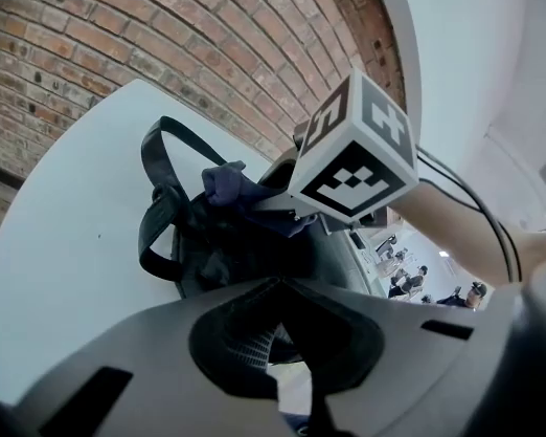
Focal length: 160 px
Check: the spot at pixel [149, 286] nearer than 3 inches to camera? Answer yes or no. No.
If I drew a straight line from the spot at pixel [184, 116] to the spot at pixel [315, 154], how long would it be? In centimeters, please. Approximately 43.0 centimeters.
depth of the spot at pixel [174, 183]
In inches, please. Approximately 5.7 inches.
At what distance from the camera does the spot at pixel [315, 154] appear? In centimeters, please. Approximately 8.7 centimeters.
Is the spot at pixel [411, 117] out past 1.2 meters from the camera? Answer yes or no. No.
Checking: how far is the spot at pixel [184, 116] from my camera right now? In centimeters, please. Approximately 34.0 centimeters.
